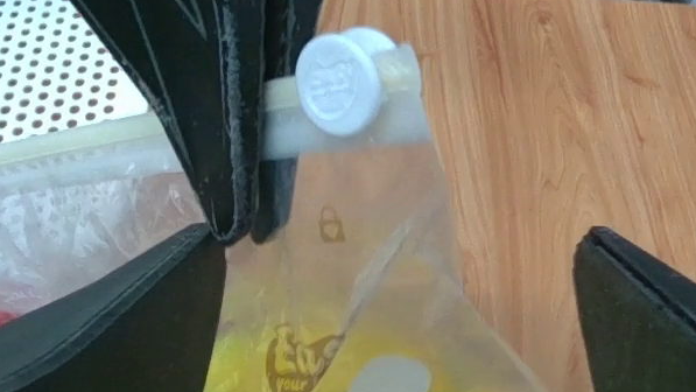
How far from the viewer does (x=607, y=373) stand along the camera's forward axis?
12.6 centimetres

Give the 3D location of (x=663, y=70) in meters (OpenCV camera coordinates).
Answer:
(0.249, -0.099, 0.572)

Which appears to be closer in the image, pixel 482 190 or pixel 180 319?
pixel 180 319

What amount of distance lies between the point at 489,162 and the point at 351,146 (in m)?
0.394

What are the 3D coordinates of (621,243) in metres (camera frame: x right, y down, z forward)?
(0.048, 0.008, 0.129)

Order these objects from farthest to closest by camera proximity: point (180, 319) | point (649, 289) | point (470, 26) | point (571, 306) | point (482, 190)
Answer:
1. point (470, 26)
2. point (482, 190)
3. point (571, 306)
4. point (180, 319)
5. point (649, 289)

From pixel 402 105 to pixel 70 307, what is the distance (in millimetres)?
57

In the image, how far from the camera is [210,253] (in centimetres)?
14.4

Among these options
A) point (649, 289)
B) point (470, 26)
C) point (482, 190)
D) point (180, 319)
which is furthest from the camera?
point (470, 26)

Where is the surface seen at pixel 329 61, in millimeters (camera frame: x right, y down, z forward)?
(-3, -22, 120)

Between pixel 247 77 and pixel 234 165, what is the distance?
1.6 cm

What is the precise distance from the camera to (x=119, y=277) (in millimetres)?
119

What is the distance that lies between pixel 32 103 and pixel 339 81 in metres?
0.437

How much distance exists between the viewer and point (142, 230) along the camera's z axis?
0.178 meters

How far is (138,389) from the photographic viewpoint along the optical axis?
0.108 metres

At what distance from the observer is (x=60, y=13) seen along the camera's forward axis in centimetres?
55.1

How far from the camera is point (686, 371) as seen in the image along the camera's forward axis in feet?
0.296

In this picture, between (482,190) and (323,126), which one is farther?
(482,190)

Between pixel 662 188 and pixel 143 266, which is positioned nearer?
pixel 143 266

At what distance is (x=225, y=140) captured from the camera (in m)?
0.132

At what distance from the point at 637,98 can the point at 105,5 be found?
48.7 centimetres

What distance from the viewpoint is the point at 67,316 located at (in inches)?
4.05

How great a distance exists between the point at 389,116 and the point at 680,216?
0.432 metres
